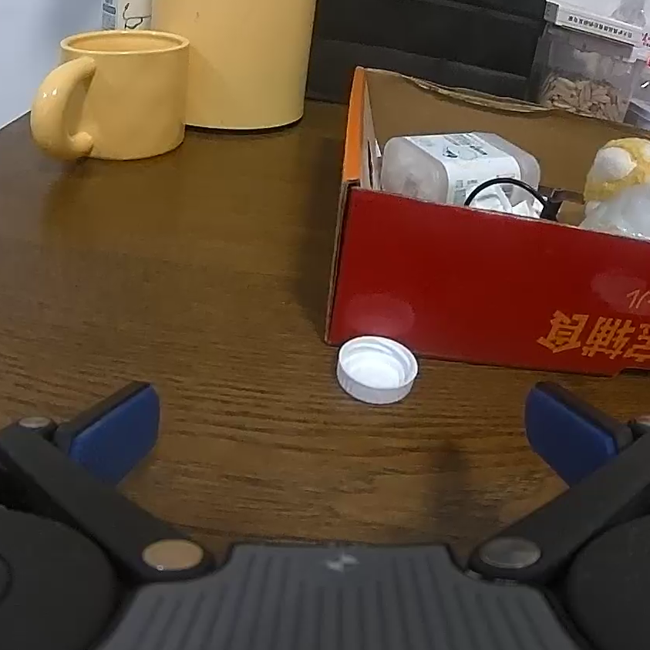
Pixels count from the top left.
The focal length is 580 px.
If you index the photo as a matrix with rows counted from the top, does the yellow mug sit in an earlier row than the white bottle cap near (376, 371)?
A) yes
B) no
A
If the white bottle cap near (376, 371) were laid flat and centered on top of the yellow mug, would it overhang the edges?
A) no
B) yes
A
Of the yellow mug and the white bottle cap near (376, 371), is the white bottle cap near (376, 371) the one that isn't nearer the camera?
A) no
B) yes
A
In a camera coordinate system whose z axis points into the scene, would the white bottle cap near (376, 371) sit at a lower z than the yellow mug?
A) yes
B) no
A
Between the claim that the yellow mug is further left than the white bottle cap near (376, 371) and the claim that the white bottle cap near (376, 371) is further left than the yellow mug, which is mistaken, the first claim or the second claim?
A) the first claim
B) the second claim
B
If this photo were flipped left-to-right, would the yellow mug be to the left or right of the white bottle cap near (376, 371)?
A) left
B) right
B
